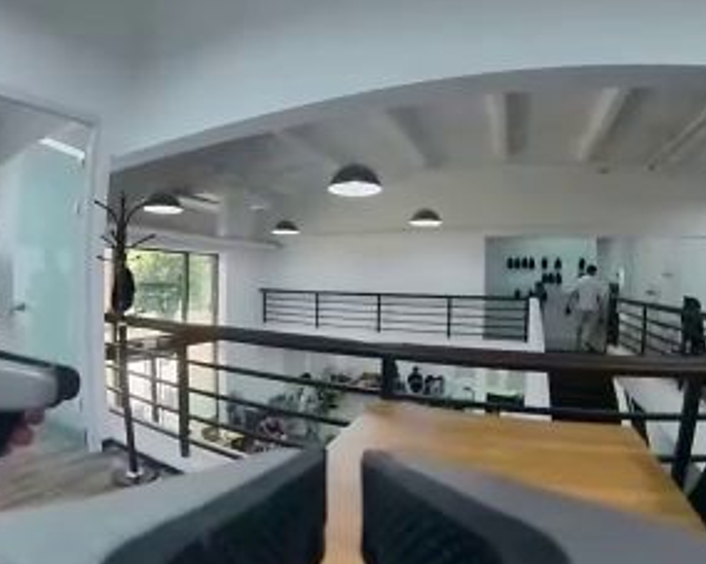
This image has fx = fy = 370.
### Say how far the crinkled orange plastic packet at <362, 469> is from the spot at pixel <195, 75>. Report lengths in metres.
not in frame

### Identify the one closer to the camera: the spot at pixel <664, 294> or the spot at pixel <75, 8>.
the spot at pixel <75, 8>

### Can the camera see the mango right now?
no

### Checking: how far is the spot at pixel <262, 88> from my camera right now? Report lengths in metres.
1.86 meters

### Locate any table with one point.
<525, 455>

